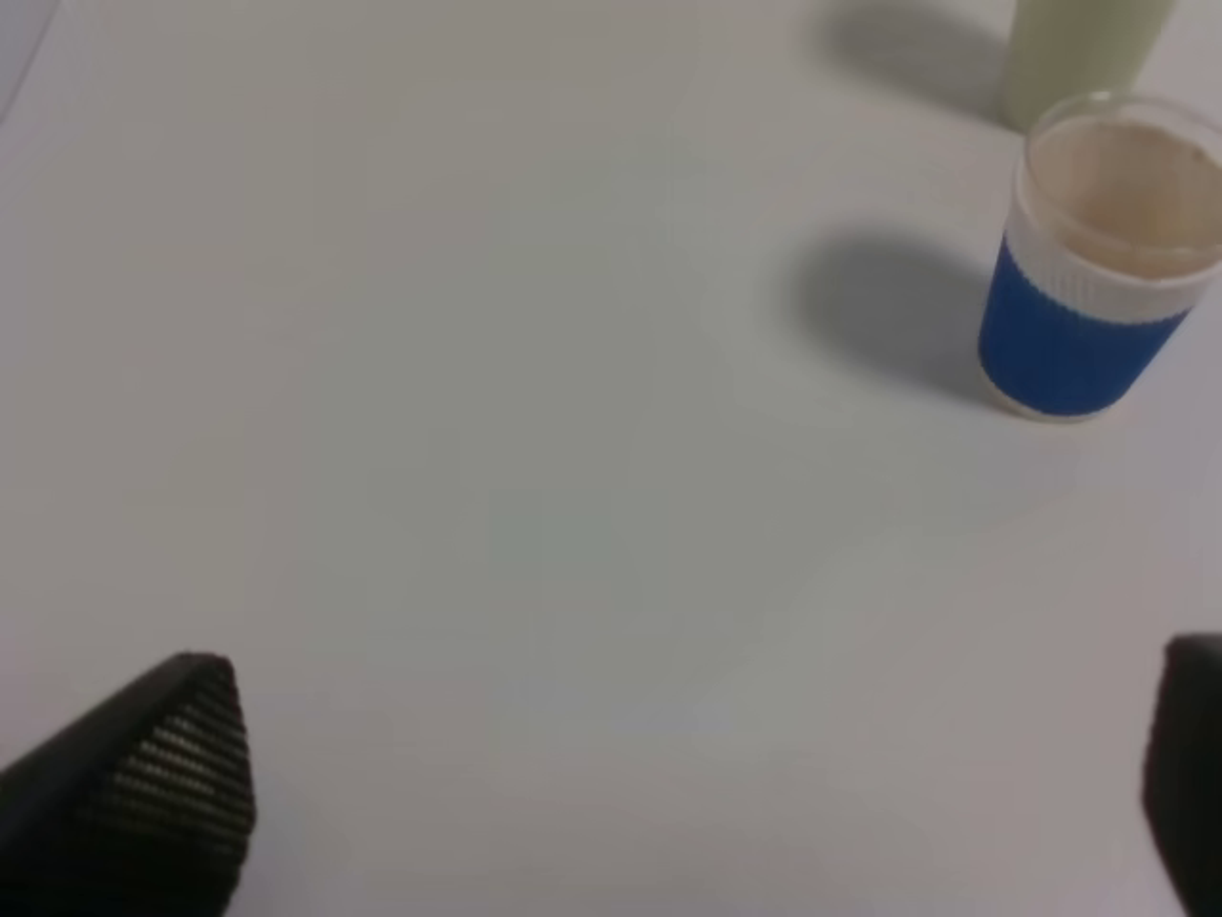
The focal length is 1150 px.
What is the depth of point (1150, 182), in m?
0.357
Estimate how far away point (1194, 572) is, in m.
0.381
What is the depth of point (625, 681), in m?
0.360
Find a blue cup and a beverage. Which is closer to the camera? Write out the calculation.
Blue cup: at (1110, 256), depth ≈ 33.7 cm
Beverage: at (1072, 46), depth ≈ 45.7 cm
Depths: 33.7 < 45.7
Closer: blue cup
